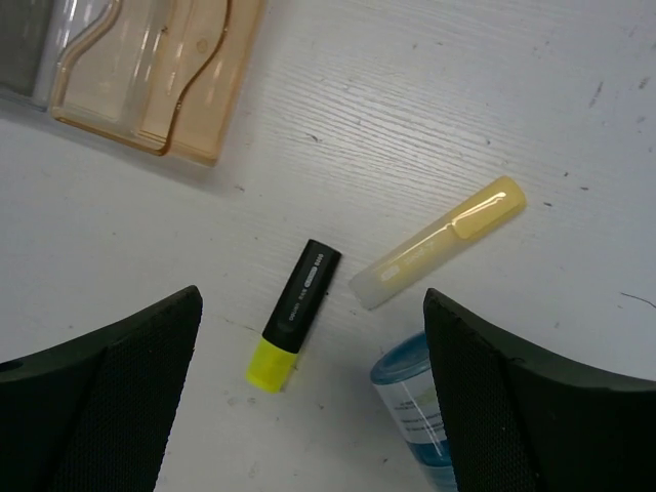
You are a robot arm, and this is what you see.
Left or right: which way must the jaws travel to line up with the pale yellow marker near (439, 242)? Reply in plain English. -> To reach the pale yellow marker near (439, 242), the hand has to go right.
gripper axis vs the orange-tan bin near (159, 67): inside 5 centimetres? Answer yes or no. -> no
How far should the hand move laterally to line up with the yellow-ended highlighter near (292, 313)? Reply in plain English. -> In the left-right direction, the yellow-ended highlighter near (292, 313) is displaced from the claw by 1.7 centimetres to the left.
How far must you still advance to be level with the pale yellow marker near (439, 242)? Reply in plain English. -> The approach depth from the fingertips to the pale yellow marker near (439, 242) is about 7.8 centimetres.
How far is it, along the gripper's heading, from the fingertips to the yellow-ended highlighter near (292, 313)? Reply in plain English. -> The gripper's remaining advance to be level with the yellow-ended highlighter near (292, 313) is 5.3 centimetres.
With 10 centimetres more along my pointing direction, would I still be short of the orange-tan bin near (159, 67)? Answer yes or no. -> yes
